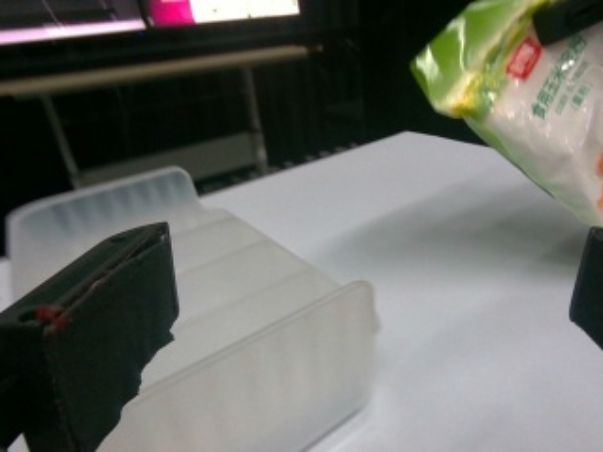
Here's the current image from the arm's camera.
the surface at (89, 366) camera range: 6.4 centimetres
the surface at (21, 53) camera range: 142.6 centimetres
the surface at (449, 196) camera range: 46.0 centimetres
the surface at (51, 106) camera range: 150.4 centimetres
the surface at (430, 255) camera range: 35.3 centimetres
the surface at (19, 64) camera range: 96.1 centimetres
